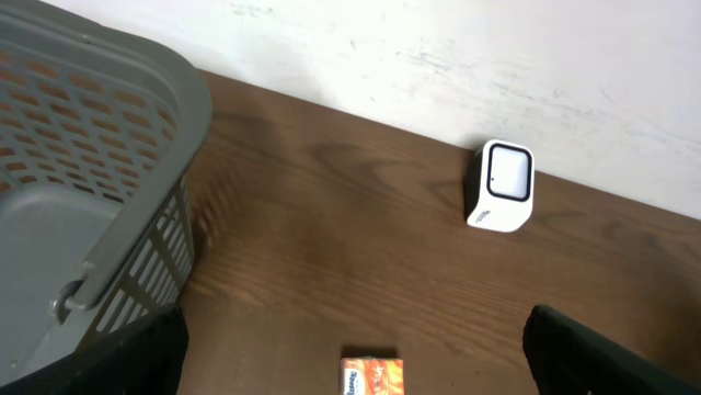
gripper to the basket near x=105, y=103: go left or go right?
Answer:
Left, as far as I can tell.
Relative to the TCP, is the orange box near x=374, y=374 off to the right? True or false?
Answer:
True
Which vertical adjustment, up or down in the camera picture, aims the jaws straight at the orange box?
Answer:
The gripper should go down.
How much reach is still needed along the approach axis to get level with the basket?
Answer:
Around 22.5 centimeters to go.
